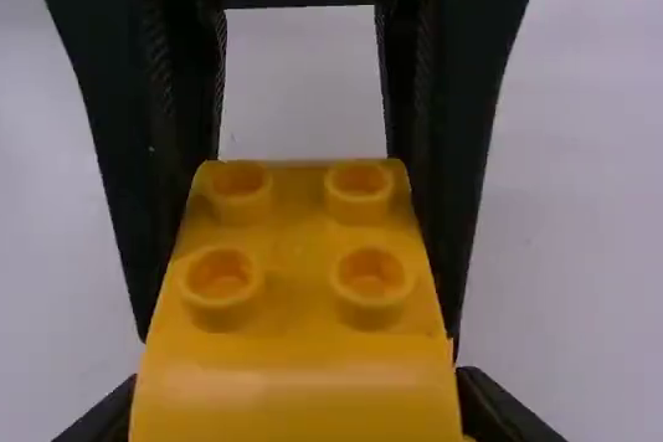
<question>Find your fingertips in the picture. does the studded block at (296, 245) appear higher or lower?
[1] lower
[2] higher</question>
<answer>[2] higher</answer>
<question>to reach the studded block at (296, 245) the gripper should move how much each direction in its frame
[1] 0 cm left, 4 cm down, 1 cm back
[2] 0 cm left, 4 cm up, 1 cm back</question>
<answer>[2] 0 cm left, 4 cm up, 1 cm back</answer>
